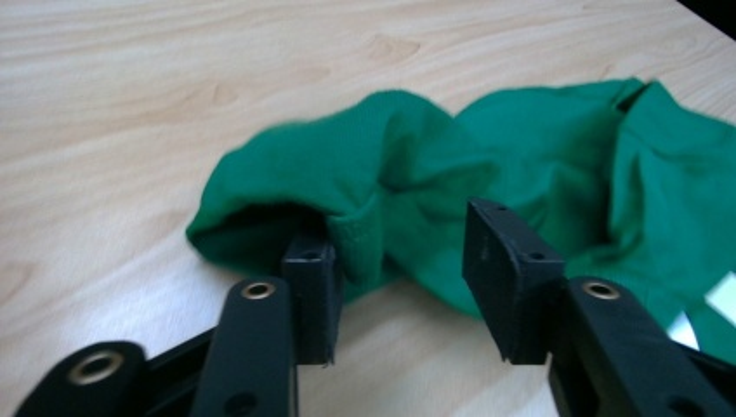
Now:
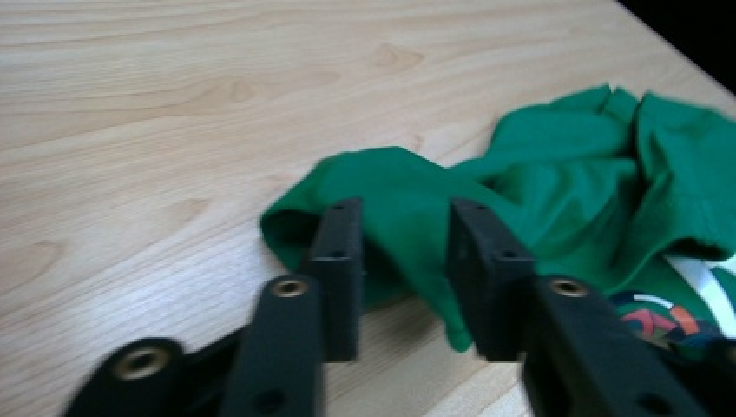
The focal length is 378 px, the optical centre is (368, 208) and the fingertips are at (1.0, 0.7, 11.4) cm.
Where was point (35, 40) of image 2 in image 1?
[12, 55]
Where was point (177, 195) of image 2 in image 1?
[155, 207]
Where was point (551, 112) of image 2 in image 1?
[555, 97]
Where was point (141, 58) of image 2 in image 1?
[121, 66]
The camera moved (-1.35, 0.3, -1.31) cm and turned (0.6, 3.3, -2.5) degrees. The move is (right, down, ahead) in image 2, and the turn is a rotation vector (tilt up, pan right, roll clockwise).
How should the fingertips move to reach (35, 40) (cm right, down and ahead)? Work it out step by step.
Same point in image 1: (12, 55)
Lens distortion: small
With the camera's turn undone = (12, 55) rotated by (-0.6, -3.3, 2.5) degrees = (-22, 34)
Shift in x = -22 - 35 = -57 px
Pixels from centre = -22 - 368 = -390 px
Depth = (focal length * move right - pixels from centre * move ahead) / shift = (378 * (-1.35) - (-390) * (-1.31)) / (-57) = (-510.3 - 510.9) / (-57) = -1021.2 / (-57) = 17.9 cm
Right of the camera = (x - centre x) * depth / focal length = (35 - 368) * 17.9 / 378 = -15.8 cm
Down from the camera = (y - centre y) * depth / focal length = (40 - 208) * 17.9 / 378 = -8.0 cm
Offset = (right, down, depth) - fingertips = (-15.8, -8.0, 17.9) - (1.0, 0.7, 11.4) = (-16.8, -8.7, 6.5) cm
Is that point where the fingertips would close? no
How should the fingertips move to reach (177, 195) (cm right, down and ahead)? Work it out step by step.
Same point in image 1: (155, 207)
Lens distortion: small
With the camera's turn undone = (155, 207) rotated by (-0.6, -3.3, 2.5) degrees = (126, 201)
Shift in x = 126 - 177 = -51 px
Pixels from centre = 126 - 368 = -242 px
Depth = (focal length * move right - pixels from centre * move ahead) / shift = (378 * (-1.35) - (-242) * (-1.31)) / (-51) = (-510.3 - 317.02) / (-51) = -827.32 / (-51) = 16.2 cm
Right of the camera = (x - centre x) * depth / focal length = (177 - 368) * 16.2 / 378 = -8.2 cm
Down from the camera = (y - centre y) * depth / focal length = (195 - 208) * 16.2 / 378 = -0.6 cm
Offset = (right, down, depth) - fingertips = (-8.2, -0.6, 16.2) - (1.0, 0.7, 11.4) = (-9.2, -1.3, 4.8) cm
Is that point where the fingertips would close? no
